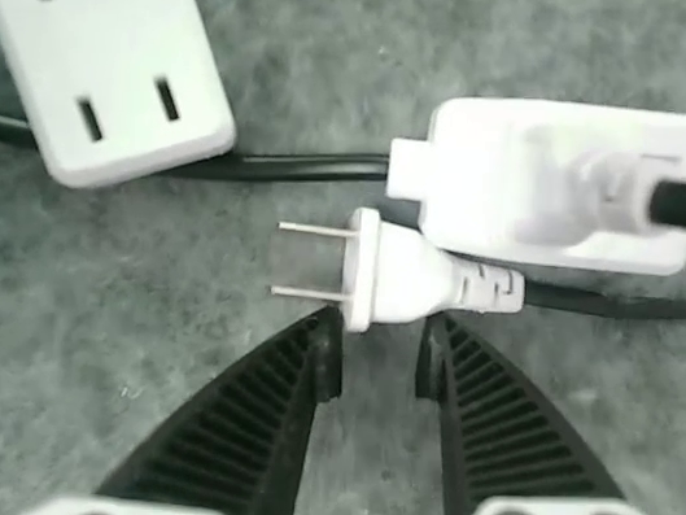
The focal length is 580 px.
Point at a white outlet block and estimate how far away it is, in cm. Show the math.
Position in the image: (100, 42)
Endpoints: (8, 66), (197, 5)
Apparent span = √((197 - 8)² + (66 - 5)²) = 199 px
Real span ≈ 3.0 cm
Distance = focal length × real span / apparent span = 580 × 3.0 / 199 = 8.7 cm
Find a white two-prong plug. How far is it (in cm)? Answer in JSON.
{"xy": [400, 284], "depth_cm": 11.1}
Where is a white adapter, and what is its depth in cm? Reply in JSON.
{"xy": [560, 190], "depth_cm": 9.5}
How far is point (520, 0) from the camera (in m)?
0.12
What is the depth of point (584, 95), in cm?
12.1
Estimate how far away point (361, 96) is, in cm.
11.7
